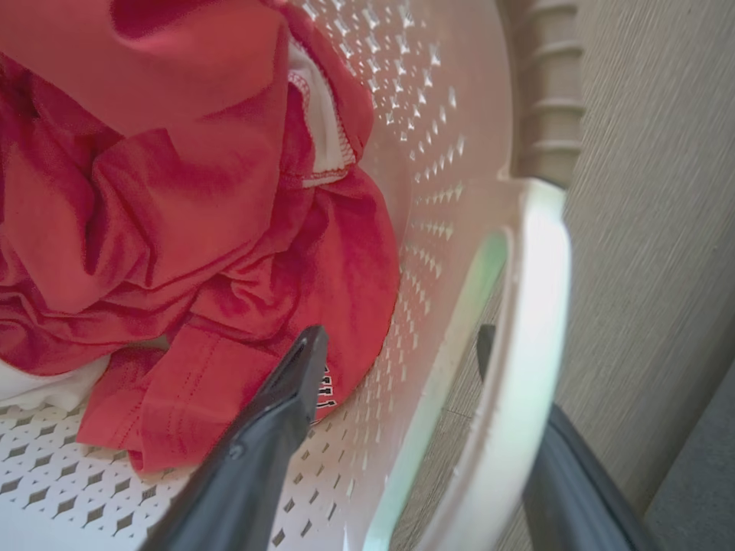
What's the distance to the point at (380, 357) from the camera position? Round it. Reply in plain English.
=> It's 16 cm away.
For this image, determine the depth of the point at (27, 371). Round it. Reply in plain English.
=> Roughly 15 cm from the viewpoint.
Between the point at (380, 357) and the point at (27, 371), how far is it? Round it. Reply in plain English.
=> Around 14 cm.
